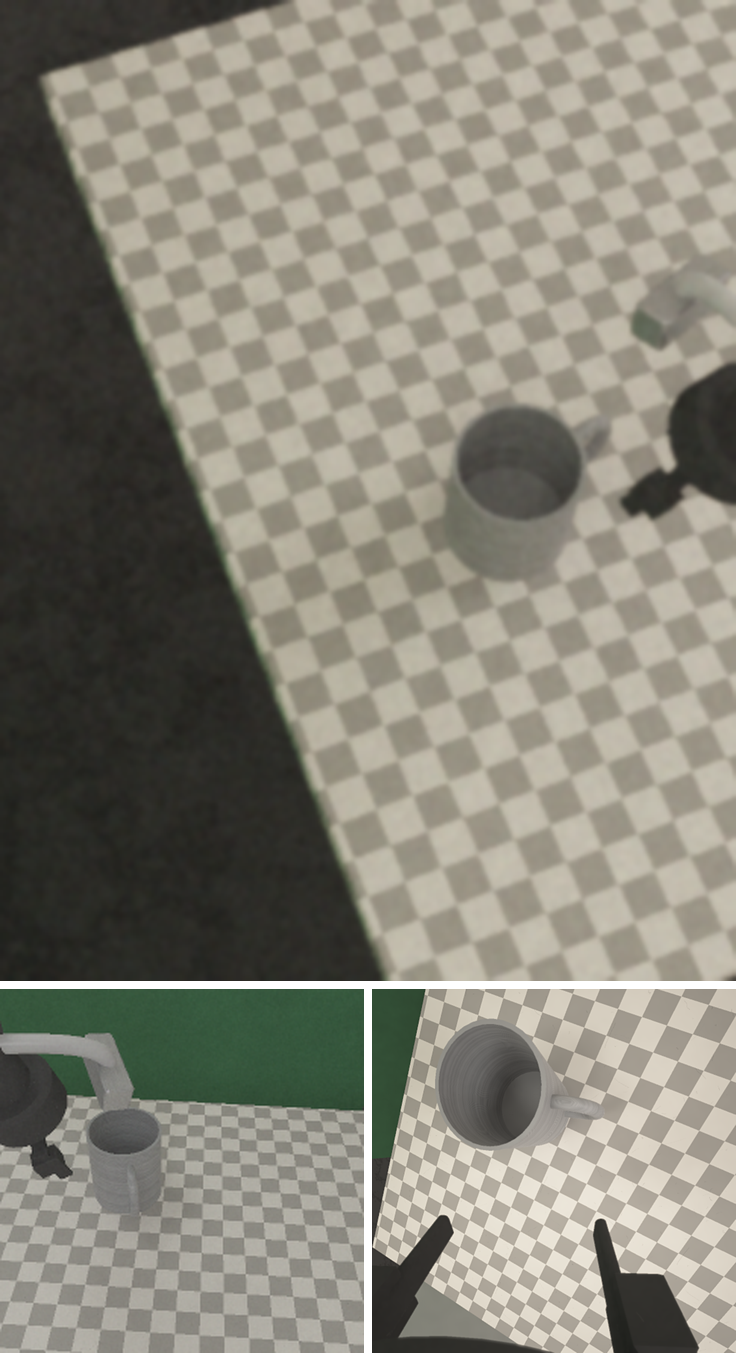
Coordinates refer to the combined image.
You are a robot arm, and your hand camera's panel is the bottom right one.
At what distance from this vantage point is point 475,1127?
0.538 ft

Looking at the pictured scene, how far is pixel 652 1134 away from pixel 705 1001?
11.6cm

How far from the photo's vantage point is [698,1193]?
0.624 feet

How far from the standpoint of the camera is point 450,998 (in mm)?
218

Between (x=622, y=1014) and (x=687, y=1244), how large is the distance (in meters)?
0.238

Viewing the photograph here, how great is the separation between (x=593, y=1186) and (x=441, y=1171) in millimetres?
202

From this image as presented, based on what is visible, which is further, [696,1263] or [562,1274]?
[562,1274]

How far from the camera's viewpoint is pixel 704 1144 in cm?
18.2

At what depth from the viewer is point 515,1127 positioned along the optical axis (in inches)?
8.68

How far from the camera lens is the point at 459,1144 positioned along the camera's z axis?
0.247 m

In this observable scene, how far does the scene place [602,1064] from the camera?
192mm

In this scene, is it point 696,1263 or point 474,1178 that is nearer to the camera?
point 696,1263

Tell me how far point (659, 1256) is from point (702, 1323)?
8.7 centimetres

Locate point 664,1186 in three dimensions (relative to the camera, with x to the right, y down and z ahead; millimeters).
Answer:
(113, 16, 197)

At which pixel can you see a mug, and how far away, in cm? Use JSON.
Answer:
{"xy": [503, 1090], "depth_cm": 21.2}

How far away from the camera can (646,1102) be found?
0.188 meters

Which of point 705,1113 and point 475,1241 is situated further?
point 475,1241

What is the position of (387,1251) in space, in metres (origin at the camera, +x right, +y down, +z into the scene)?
(-0.269, 0.130, 0.311)
